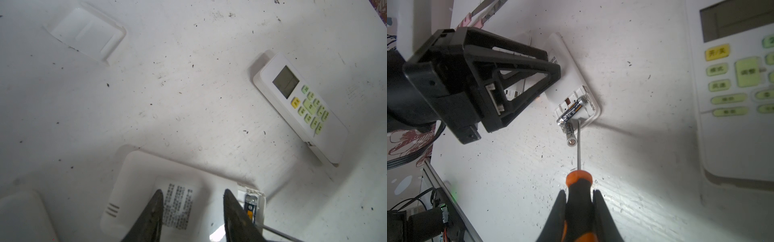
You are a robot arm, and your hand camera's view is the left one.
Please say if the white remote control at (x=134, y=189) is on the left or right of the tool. I'd say left.
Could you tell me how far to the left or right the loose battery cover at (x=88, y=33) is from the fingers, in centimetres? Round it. Roughly 9cm left.
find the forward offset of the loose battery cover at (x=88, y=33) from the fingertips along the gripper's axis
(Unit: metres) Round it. The loose battery cover at (x=88, y=33) is 0.08m ahead.
